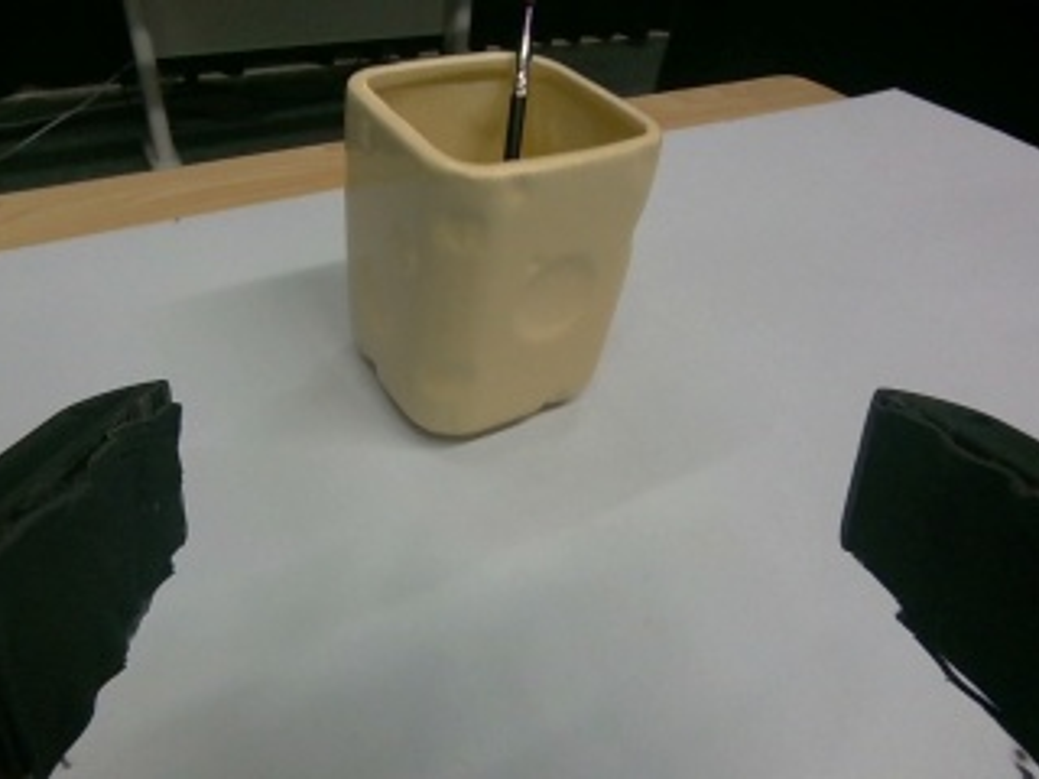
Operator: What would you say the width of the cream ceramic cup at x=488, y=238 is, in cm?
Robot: ~9.8 cm.
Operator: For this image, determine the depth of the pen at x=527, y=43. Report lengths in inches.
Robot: ~10.0 in.
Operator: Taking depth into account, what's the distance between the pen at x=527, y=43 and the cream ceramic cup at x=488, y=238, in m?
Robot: ~0.100 m.
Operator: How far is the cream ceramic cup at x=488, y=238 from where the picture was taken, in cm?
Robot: ~20.0 cm.
